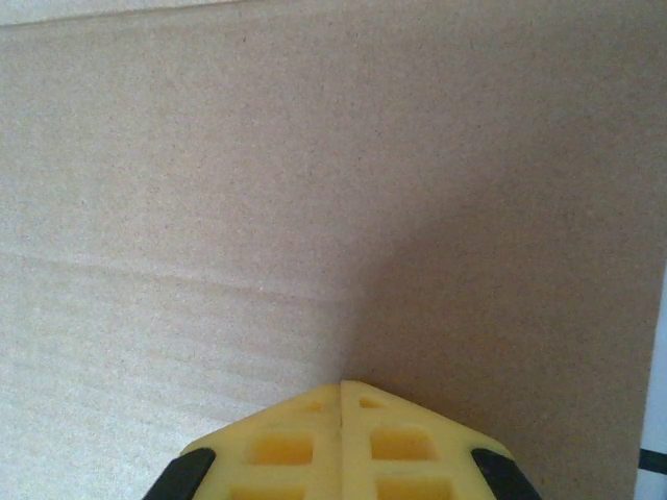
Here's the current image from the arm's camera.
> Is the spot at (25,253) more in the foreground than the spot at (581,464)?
no
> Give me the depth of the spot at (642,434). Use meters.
0.078
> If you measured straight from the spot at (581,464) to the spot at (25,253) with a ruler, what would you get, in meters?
0.161
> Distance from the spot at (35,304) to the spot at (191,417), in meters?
0.065
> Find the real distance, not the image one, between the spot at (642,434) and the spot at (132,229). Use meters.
0.128
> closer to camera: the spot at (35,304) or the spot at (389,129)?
spot at (389,129)
